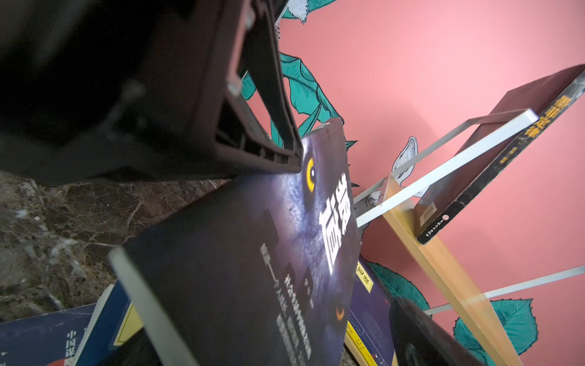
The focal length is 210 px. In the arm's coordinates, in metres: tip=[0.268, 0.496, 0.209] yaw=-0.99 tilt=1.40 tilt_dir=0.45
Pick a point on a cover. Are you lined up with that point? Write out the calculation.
Cover: pixel (49, 331)
Going straight down, the gripper lands at: (287, 307)
Gap right in the picture ≈ -0.095 m
Gap up in the picture ≈ 0.017 m (measured parallel to the ground, though from here the point appears below the landing spot)
Picture right, in the arm's axes = (cos(yaw), sin(yaw)) = (cos(-0.99), sin(-0.99)) = (0.549, -0.836)
Picture up, in the arm's axes = (-sin(yaw), cos(yaw)) = (0.836, 0.549)
Move = gap right · picture right + gap up · picture up = -0.095 · (0.549, -0.836) + 0.017 · (0.836, 0.549) = (-0.038, 0.089) m
Goal = tip + move = (0.268, 0.496) + (-0.038, 0.089) = (0.230, 0.585) m
Distance to move = √((-0.038)² + 0.089²) = 0.097 m
Lined up (within 0.02 m)? 0.097 ≥ 0.02, so no
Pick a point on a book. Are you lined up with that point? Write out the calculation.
Book: pixel (443, 196)
Going straight down, the gripper lands at: (287, 307)
Gap right in the picture ≈ 0.210 m
Gap up in the picture ≈ 0.161 m
Picture right, in the arm's axes = (cos(yaw), sin(yaw)) = (cos(-0.99), sin(-0.99)) = (0.549, -0.836)
Picture up, in the arm's axes = (-sin(yaw), cos(yaw)) = (0.836, 0.549)
Move = gap right · picture right + gap up · picture up = 0.210 · (0.549, -0.836) + 0.161 · (0.836, 0.549) = (0.250, -0.087) m
Goal = tip + move = (0.268, 0.496) + (0.250, -0.087) = (0.518, 0.409) m
Distance to move = √(0.250² + (-0.087)²) = 0.265 m
Lined up (within 0.02 m)? 0.265 ≥ 0.02, so no
